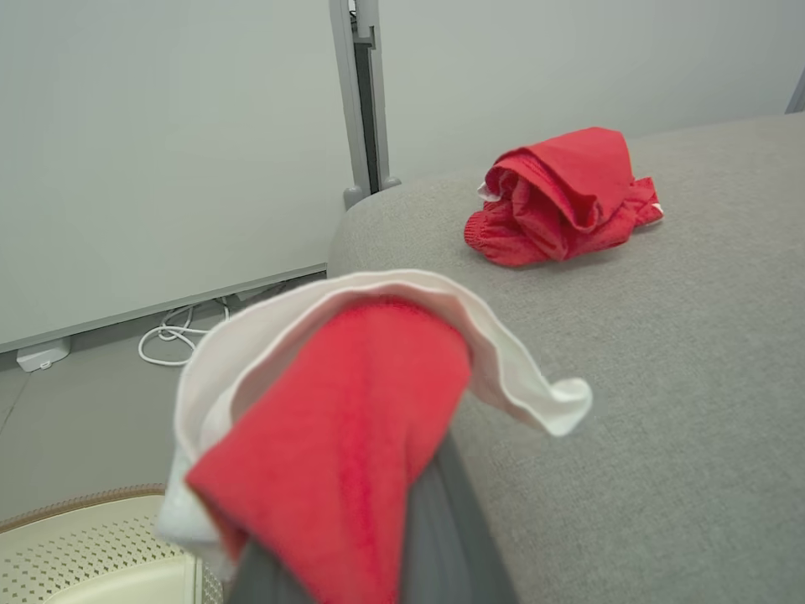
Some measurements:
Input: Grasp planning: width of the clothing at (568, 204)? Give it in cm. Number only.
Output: 8.7
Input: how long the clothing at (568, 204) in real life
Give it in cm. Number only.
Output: 13.3
